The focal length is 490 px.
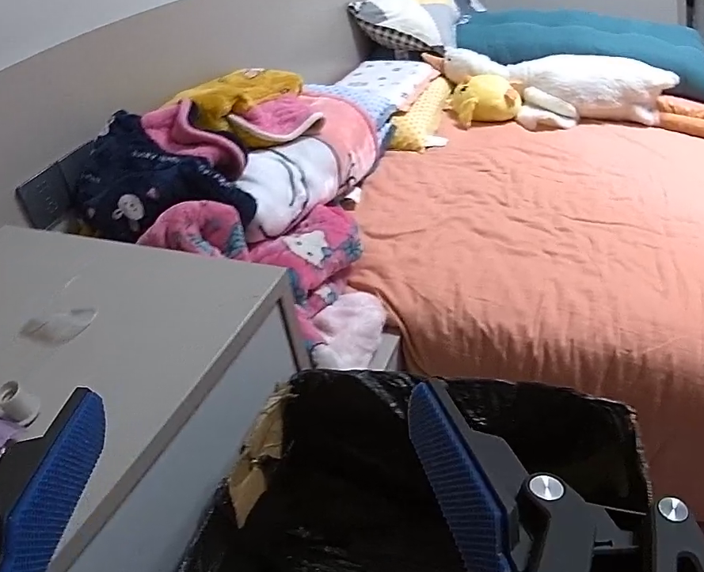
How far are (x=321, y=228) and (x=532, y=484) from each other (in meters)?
0.725

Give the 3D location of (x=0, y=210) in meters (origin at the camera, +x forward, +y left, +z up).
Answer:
(0.573, 0.511, 0.109)

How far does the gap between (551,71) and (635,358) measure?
98.5 cm

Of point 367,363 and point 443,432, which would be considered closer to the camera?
point 443,432

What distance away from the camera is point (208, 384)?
32.8cm

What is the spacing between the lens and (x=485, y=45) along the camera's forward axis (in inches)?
60.34

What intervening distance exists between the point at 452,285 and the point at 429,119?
67.9 cm

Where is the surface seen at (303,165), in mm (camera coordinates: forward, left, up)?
(819, 80, 207)

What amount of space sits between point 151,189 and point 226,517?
0.455 meters

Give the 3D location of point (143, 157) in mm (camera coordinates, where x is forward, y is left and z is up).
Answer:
(634, 294, 186)

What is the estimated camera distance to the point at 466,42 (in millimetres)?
1578

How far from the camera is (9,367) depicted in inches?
13.35

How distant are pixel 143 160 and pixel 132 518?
51.9 cm

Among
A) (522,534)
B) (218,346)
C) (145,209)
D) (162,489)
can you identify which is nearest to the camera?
(522,534)

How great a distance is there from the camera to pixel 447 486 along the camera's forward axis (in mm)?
96

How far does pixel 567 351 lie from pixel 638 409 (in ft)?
0.541

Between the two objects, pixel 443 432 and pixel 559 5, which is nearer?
pixel 443 432

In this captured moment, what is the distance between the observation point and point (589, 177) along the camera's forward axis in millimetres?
1009

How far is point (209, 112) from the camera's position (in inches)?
28.44

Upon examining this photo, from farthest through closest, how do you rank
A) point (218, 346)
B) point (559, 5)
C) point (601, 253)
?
point (559, 5) > point (601, 253) > point (218, 346)

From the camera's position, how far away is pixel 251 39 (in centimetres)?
107.6

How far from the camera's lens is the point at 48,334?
0.370 metres

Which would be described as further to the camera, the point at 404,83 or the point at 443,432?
the point at 404,83
